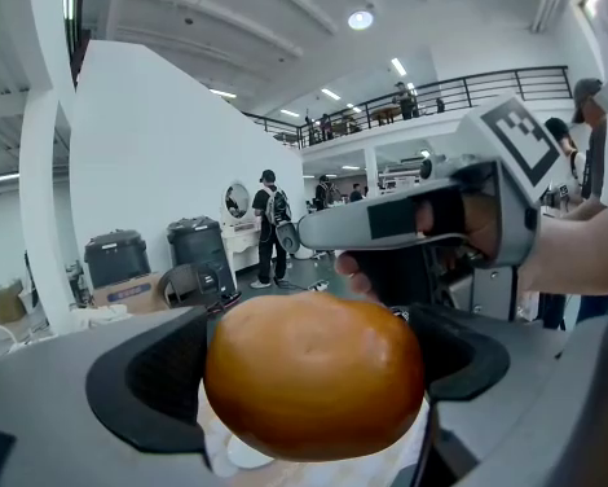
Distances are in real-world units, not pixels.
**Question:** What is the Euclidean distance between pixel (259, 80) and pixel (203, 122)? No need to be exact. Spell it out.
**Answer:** five hundred forty-two centimetres

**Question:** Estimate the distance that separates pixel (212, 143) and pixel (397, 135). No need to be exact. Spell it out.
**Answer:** four hundred ten centimetres

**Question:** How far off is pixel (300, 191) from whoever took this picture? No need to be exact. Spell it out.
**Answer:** four hundred seven centimetres

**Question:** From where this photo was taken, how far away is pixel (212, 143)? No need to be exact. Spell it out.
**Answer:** two hundred forty-six centimetres

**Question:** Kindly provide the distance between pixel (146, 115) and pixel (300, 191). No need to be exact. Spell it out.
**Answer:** three hundred five centimetres

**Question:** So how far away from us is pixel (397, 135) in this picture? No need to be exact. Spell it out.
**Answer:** three hundred ninety-nine centimetres

